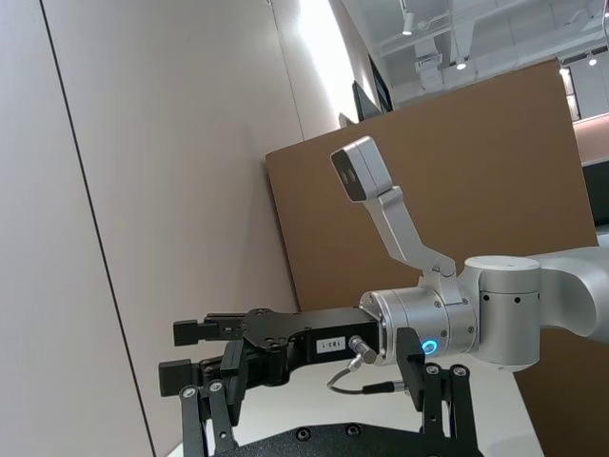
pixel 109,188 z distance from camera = 54.3 cm.
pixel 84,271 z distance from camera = 48.2 cm.
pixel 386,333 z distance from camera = 26.8 cm.
